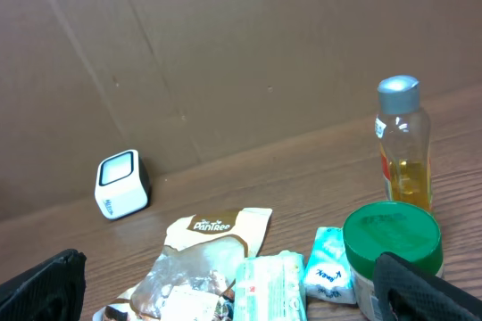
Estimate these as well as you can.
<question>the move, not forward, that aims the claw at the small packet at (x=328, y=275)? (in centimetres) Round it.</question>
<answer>right: 8, then down: 13</answer>
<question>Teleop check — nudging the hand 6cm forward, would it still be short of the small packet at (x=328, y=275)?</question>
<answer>Yes</answer>
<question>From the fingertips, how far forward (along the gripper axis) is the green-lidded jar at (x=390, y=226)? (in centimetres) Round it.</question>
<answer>10</answer>
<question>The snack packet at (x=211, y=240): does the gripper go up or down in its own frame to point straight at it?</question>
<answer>down</answer>
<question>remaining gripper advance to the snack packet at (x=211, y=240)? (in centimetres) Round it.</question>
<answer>22</answer>
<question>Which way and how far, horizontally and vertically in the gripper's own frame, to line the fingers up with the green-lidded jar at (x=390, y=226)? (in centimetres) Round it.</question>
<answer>right: 11, then down: 6</answer>
